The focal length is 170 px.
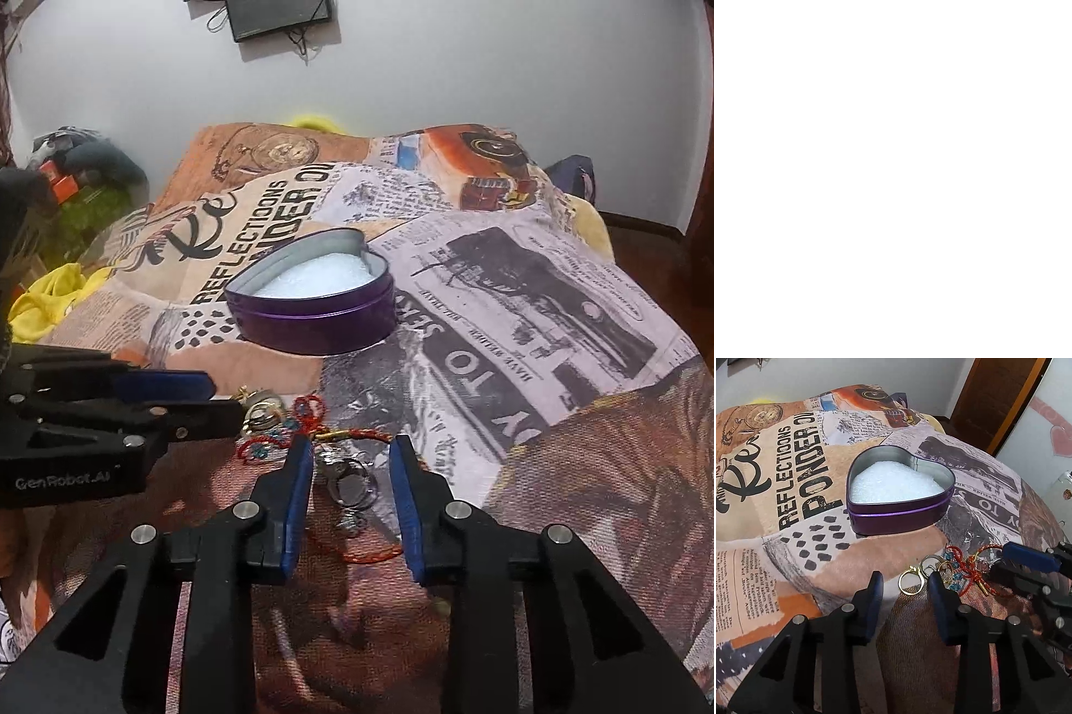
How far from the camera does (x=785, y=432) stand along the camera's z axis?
0.20 meters

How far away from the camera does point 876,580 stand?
0.11 m

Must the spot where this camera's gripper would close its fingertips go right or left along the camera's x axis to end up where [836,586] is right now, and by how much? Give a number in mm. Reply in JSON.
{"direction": "left", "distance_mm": 52}

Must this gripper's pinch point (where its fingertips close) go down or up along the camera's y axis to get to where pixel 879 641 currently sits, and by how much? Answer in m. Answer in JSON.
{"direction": "down", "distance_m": 0.032}

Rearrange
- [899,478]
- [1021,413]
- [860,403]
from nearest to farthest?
[899,478] → [860,403] → [1021,413]

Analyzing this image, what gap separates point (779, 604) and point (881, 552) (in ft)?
0.29

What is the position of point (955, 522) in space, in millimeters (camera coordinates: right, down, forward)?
(59, -13, 154)

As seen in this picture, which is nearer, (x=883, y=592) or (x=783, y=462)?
(x=883, y=592)

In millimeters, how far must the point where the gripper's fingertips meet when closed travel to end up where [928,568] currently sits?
19

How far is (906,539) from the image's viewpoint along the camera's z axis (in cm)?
14.2

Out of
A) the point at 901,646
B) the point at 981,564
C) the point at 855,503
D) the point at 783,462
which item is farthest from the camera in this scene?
the point at 783,462

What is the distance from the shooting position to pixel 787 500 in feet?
0.51

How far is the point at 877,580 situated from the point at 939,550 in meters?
0.06

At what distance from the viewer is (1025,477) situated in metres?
0.82

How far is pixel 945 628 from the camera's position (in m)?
0.07

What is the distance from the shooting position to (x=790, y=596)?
0.298 ft

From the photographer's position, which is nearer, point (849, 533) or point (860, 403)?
point (849, 533)

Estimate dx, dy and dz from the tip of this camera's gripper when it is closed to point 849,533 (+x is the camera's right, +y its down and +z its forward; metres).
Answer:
(-0.048, -0.036, 0.012)

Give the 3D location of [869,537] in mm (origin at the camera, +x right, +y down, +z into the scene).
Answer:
(-21, 1, 141)

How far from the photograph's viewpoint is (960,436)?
1621 mm

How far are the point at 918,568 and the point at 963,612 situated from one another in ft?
0.21

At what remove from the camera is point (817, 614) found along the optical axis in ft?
0.29

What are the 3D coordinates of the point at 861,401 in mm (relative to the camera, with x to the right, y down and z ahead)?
(-127, -480, 453)

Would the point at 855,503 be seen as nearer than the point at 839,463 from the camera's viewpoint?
Yes

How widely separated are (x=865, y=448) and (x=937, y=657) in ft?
0.81

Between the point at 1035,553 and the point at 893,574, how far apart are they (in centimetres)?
12.3

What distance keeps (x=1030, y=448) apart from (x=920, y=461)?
1106mm
